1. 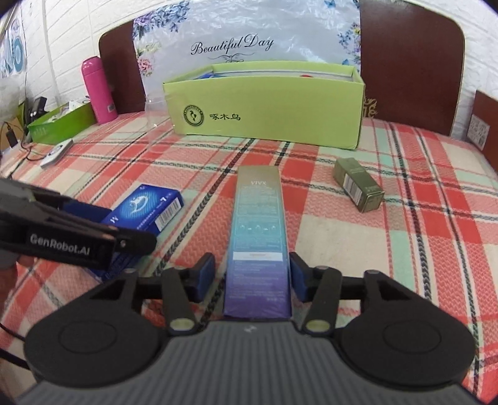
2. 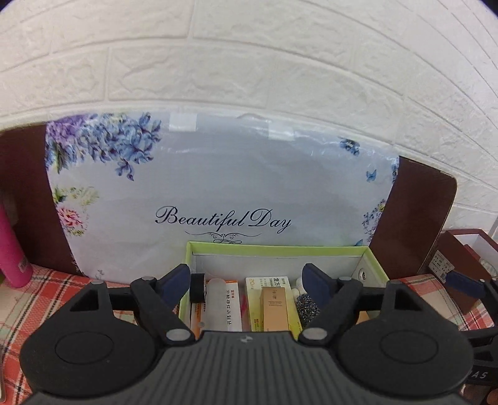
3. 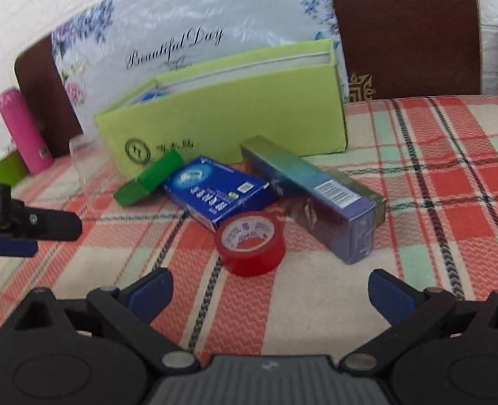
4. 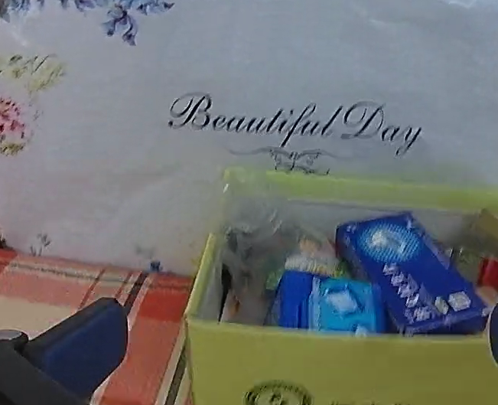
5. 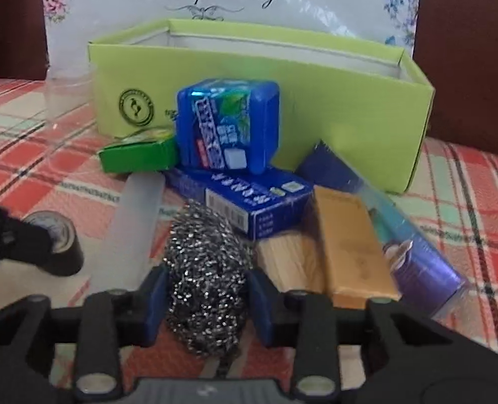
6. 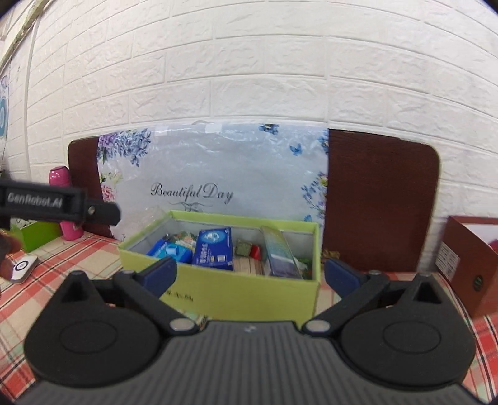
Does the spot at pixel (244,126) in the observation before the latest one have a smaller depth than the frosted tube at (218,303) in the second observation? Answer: Yes
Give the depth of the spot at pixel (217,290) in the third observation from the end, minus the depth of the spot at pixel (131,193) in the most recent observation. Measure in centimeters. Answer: -9.8
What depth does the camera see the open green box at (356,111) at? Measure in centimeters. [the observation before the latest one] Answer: 25.1
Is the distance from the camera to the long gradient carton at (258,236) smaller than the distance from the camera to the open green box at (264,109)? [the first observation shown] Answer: Yes
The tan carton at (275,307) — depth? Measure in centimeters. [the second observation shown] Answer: 26.8
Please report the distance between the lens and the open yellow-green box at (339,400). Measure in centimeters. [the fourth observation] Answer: 28.6
